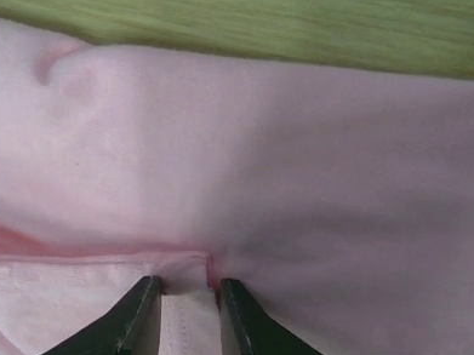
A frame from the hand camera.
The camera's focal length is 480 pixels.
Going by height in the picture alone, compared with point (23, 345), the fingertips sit higher.
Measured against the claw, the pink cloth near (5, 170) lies left.
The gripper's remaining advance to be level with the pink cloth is 0.047 meters.
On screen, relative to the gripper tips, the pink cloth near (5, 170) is higher.
